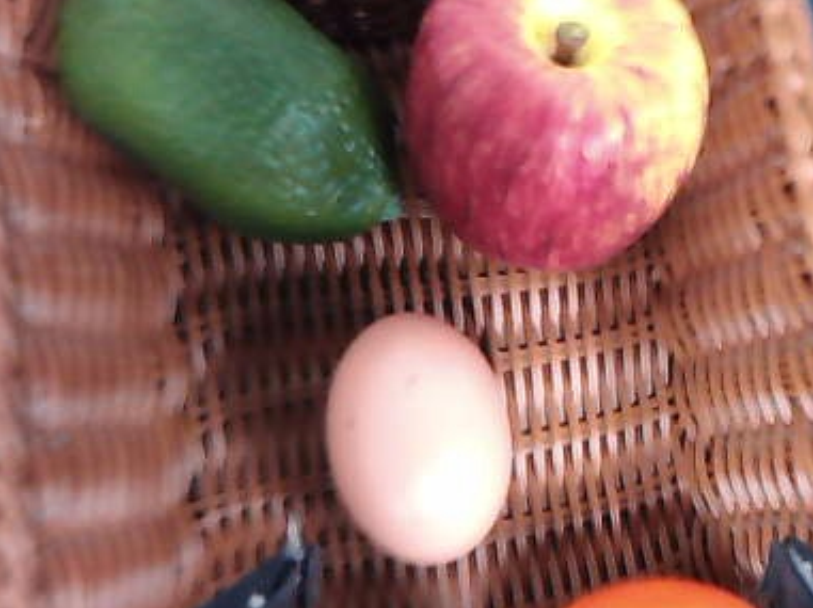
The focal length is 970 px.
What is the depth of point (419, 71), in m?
0.21
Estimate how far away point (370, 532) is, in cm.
22.7
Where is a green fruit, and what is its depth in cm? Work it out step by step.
Pixel: (186, 60)
Endpoints: (170, 181), (297, 13)
Size in pixels = √((297 − 170)² + (181 − 13)²) = 211 px
True size ≈ 4.7 cm
Distance = focal length × true size / size in pixels = 970 × 4.7 / 211 = 21.6 cm
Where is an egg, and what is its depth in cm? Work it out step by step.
Pixel: (419, 423)
Endpoints: (418, 316), (418, 564)
Size in pixels = 564 − 316 = 248 px
True size ≈ 5.8 cm
Distance = focal length × true size / size in pixels = 970 × 5.8 / 248 = 22.7 cm
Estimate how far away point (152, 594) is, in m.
0.22
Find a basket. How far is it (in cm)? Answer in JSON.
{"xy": [144, 355], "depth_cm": 23.6}
